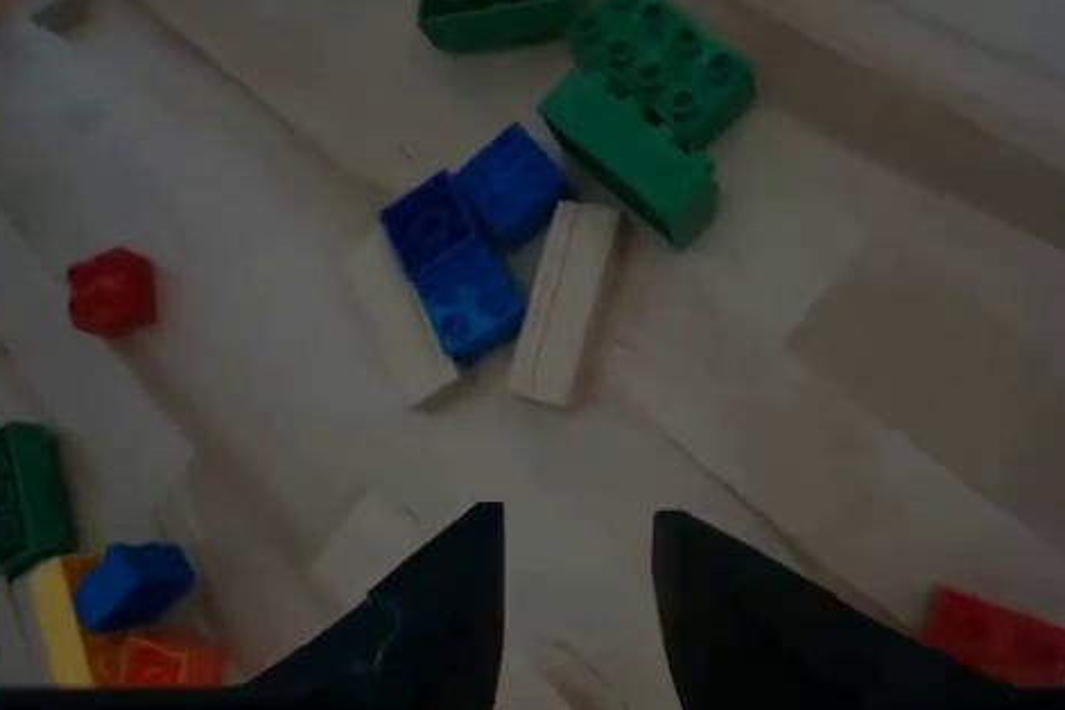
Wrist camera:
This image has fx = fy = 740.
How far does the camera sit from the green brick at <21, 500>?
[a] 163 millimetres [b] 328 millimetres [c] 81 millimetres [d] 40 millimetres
b
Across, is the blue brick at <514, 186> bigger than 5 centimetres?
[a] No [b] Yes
a
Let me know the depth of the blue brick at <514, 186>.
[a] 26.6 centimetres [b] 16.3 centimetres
a
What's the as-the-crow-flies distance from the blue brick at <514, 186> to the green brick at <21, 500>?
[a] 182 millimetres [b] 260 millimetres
b
